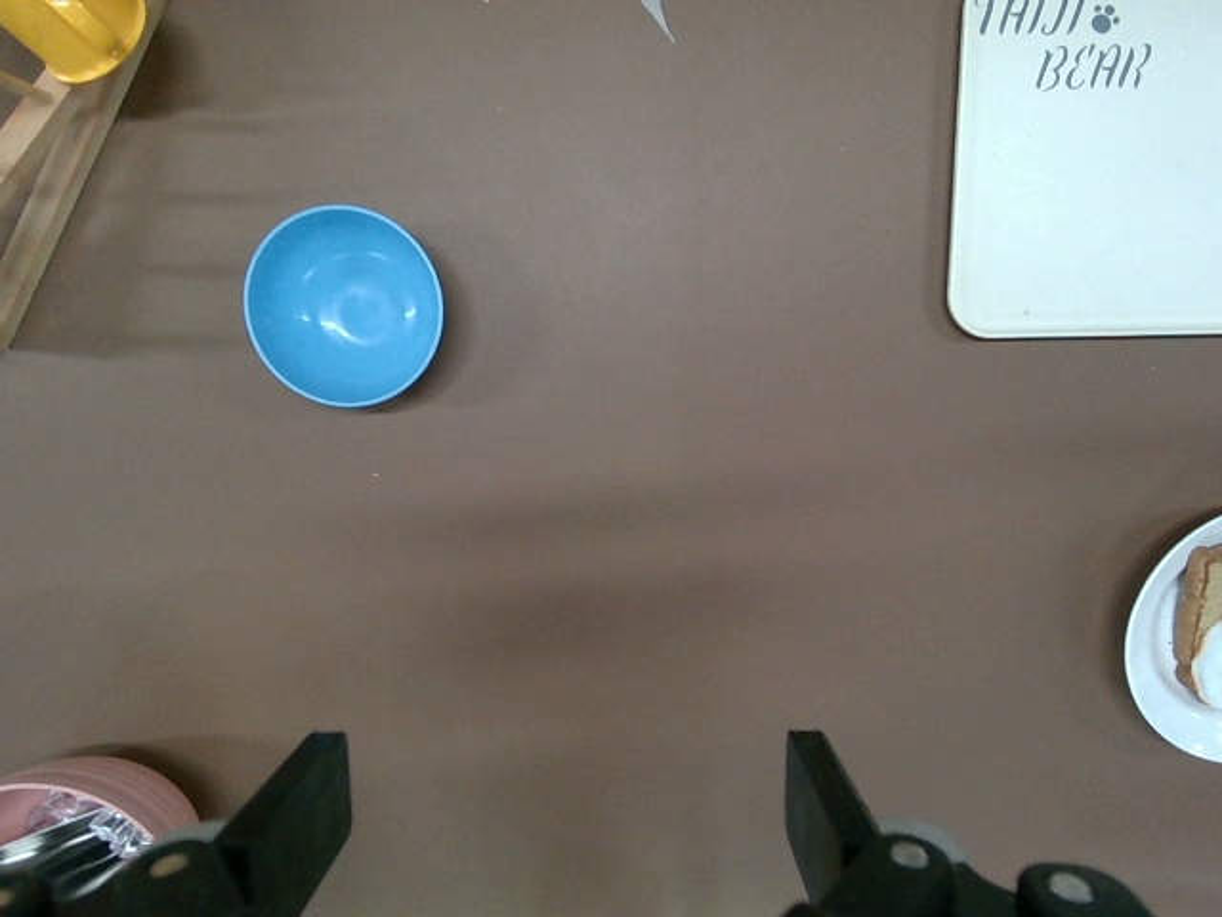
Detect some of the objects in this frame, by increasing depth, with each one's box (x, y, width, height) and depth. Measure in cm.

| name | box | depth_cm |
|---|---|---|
| wooden rack | [0, 0, 168, 350] | 49.4 |
| blue bowl | [244, 204, 199, 203] | 54.3 |
| white tray | [947, 0, 275, 338] | 54.9 |
| pink bowl | [0, 757, 199, 87] | 55.5 |
| white plate | [1125, 518, 97, 244] | 62.0 |

